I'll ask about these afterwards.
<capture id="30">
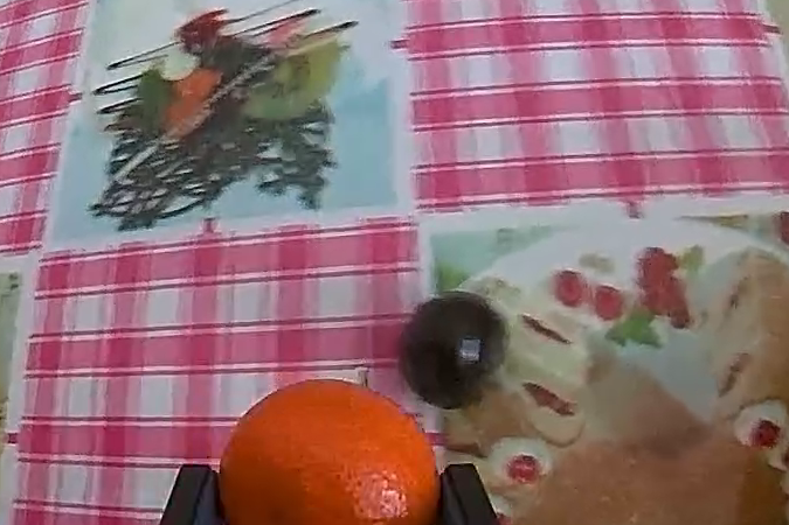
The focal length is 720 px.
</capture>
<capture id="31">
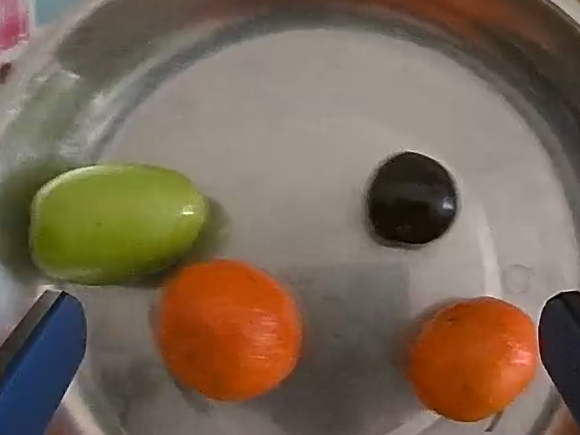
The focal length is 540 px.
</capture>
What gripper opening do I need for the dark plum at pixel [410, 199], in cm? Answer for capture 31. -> Roughly 2.7 cm.
